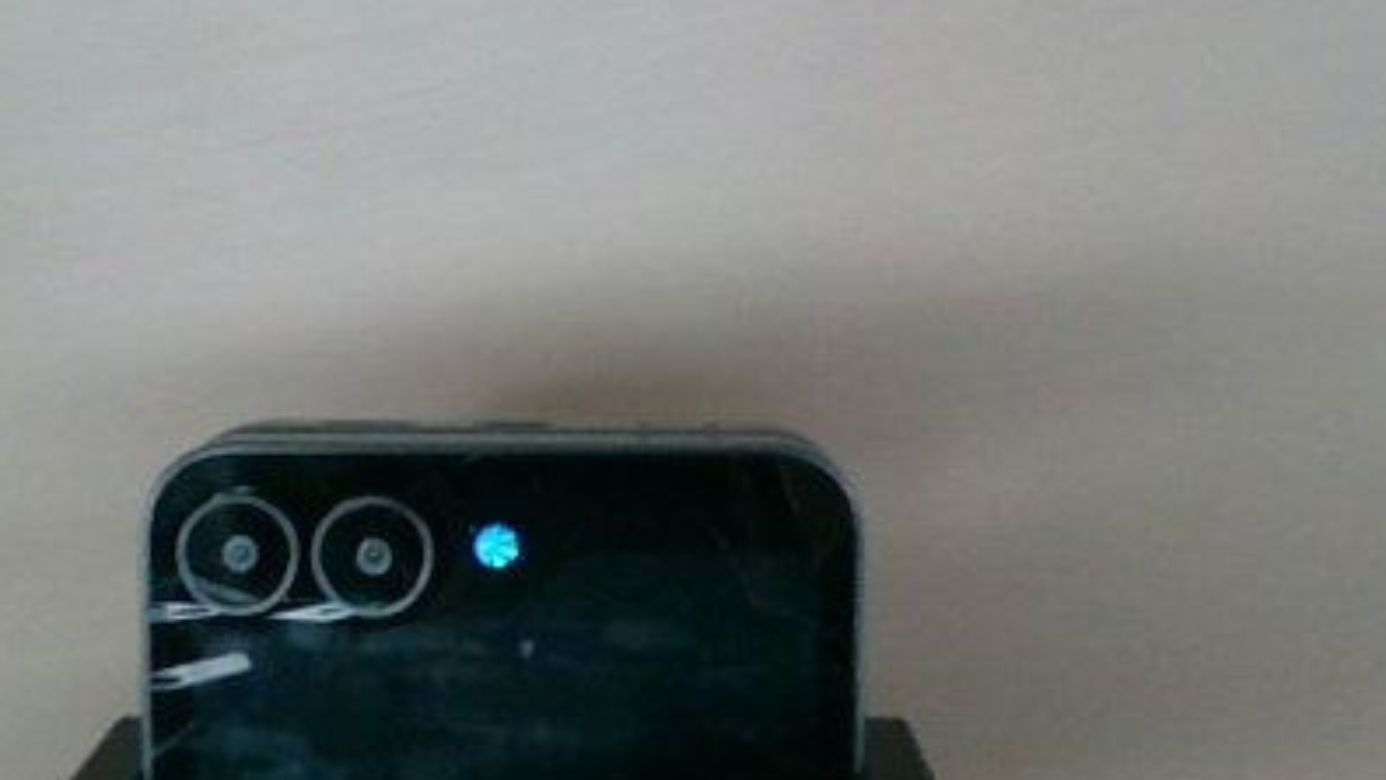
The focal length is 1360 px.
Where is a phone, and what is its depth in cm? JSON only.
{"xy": [502, 729], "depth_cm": 13.8}
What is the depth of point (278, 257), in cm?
22.9
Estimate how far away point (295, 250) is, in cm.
22.8
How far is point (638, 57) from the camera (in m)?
0.228
